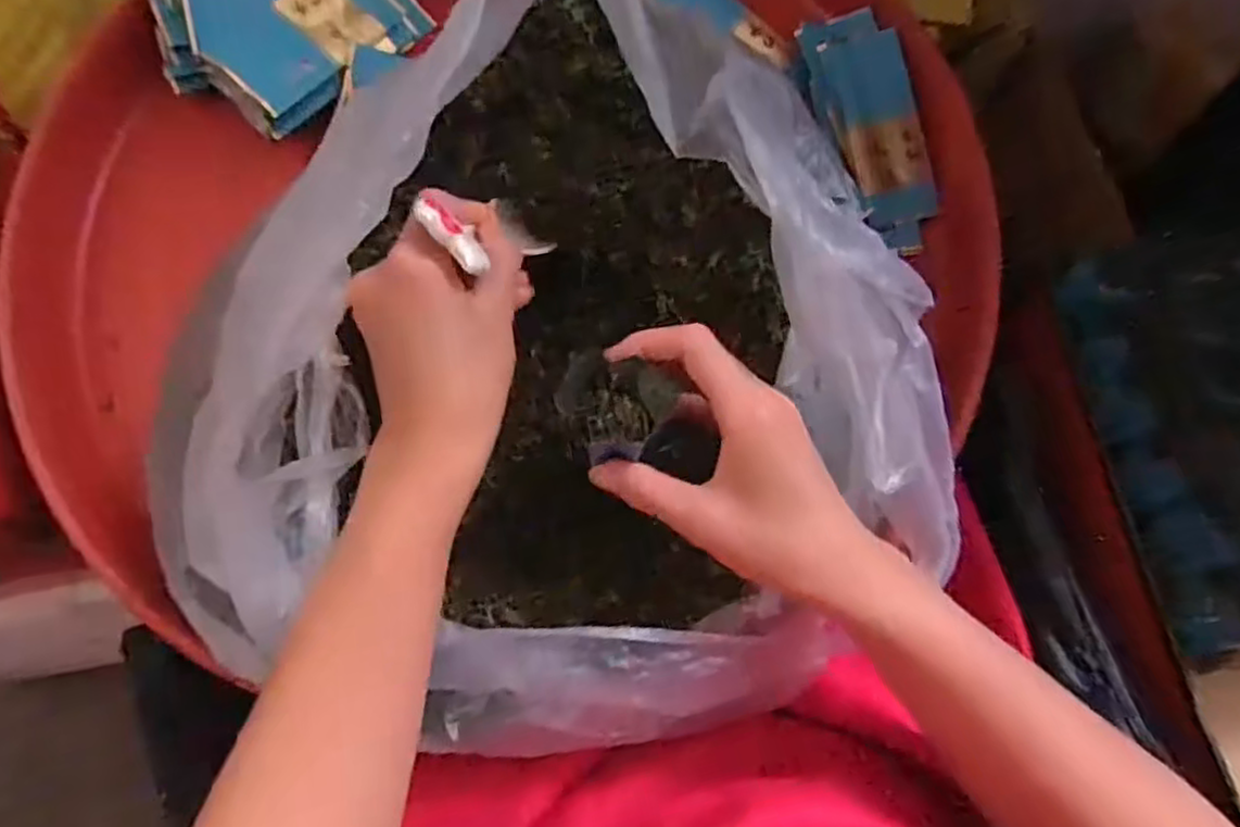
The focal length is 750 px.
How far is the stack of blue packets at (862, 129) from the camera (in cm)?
50.6
